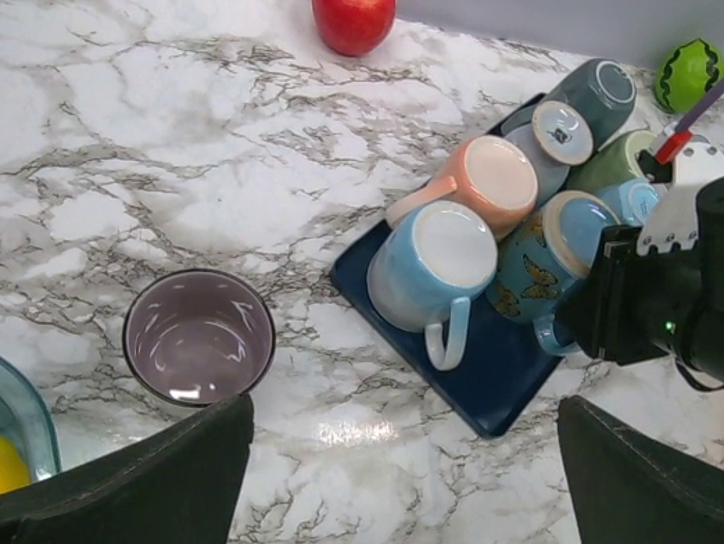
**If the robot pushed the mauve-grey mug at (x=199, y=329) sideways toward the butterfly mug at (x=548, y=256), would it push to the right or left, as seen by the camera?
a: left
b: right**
b

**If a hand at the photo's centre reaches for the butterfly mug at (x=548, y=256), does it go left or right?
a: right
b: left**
a

